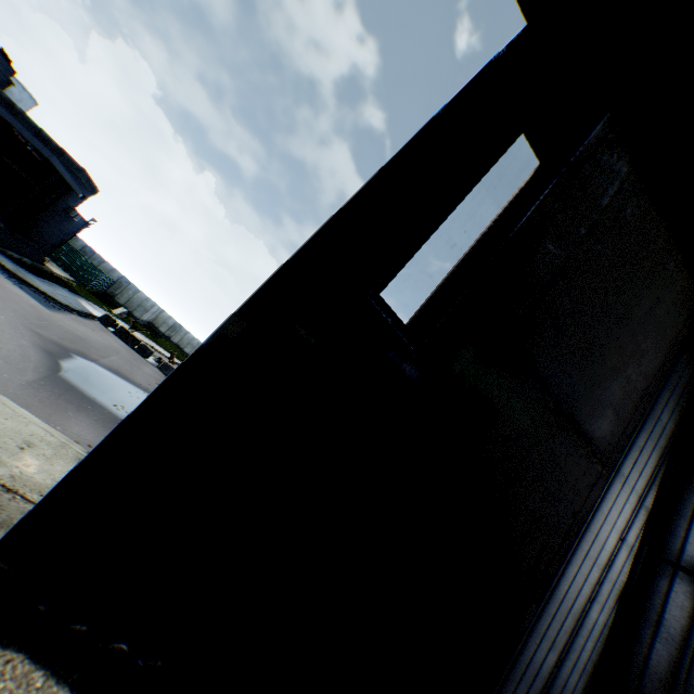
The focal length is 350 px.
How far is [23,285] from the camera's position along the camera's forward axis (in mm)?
18094

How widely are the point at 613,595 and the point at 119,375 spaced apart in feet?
65.1

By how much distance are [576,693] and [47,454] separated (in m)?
11.0

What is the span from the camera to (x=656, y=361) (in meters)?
6.75

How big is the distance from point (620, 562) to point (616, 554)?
0.27m

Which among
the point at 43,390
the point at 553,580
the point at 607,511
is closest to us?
the point at 553,580

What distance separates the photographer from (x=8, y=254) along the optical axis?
69.0 feet

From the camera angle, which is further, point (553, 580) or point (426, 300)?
point (553, 580)

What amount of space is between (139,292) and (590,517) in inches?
1921

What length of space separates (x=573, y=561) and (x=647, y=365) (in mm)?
4028

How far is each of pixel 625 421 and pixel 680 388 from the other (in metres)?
3.18

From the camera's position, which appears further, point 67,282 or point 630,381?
point 67,282

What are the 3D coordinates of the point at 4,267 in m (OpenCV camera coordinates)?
(-17.72, -4.13, 17.97)

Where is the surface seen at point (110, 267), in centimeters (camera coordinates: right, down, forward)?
(-2868, -965, 4200)

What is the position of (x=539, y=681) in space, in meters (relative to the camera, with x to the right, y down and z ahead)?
(3.58, 6.22, 6.46)

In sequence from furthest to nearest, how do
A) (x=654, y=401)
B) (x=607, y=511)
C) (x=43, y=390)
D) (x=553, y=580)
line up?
(x=43, y=390) > (x=654, y=401) > (x=607, y=511) > (x=553, y=580)

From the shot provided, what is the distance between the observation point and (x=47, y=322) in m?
15.6

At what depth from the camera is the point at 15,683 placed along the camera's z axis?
2.95 metres

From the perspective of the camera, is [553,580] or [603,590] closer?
[553,580]

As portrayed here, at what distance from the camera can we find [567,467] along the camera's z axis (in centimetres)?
578

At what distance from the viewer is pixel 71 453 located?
21.5 ft

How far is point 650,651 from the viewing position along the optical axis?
7.09m

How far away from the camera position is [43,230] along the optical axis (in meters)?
25.8
